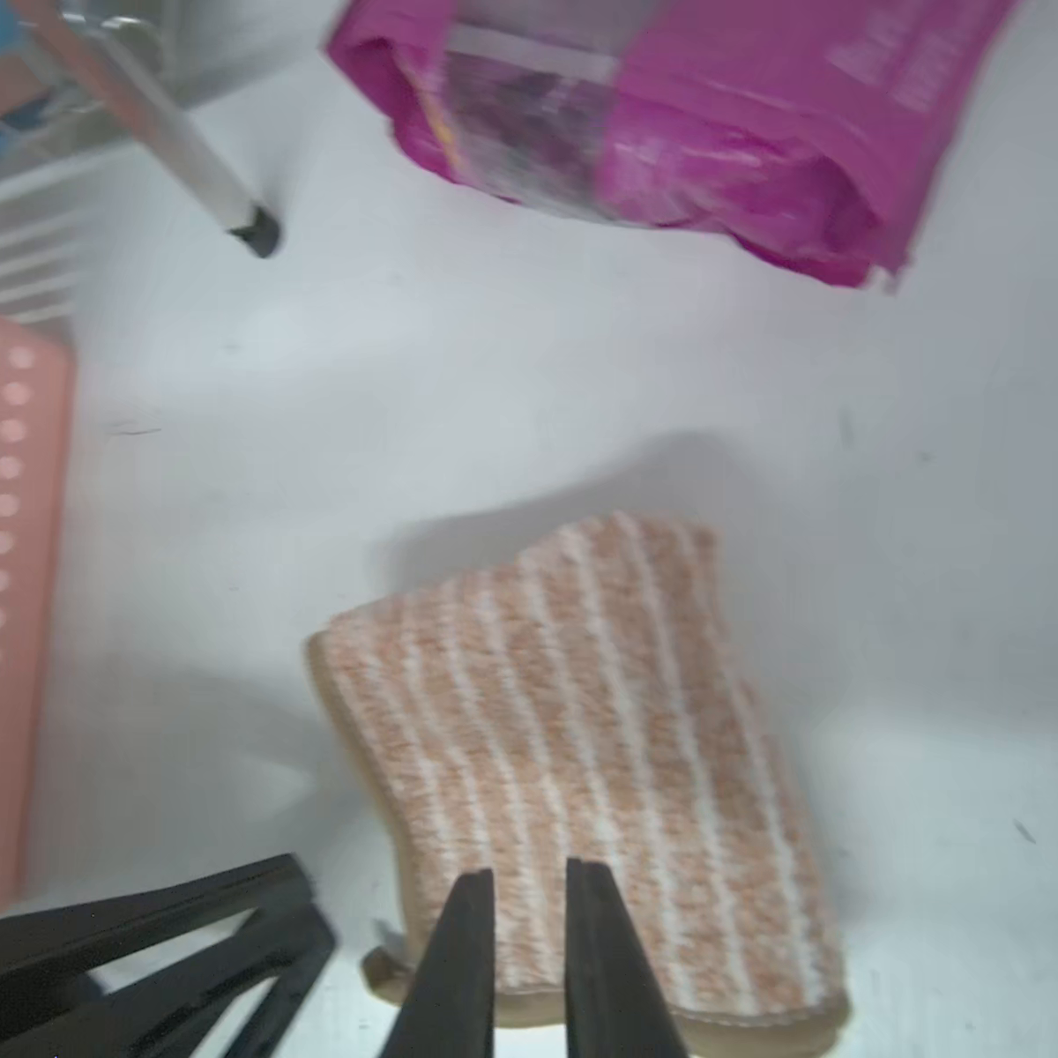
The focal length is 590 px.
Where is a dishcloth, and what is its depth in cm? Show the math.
Pixel: (587, 733)
Endpoints: (394, 845), (793, 770)
Apparent size = √((793 - 394)² + (845 - 770)²) = 406 px
True size ≈ 11.2 cm
Depth = focal length · true size / apparent size = 590 · 11.2 / 406 = 16.3 cm
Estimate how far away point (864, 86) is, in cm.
12.4
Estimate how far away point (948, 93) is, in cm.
12.5
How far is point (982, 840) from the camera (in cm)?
14.7
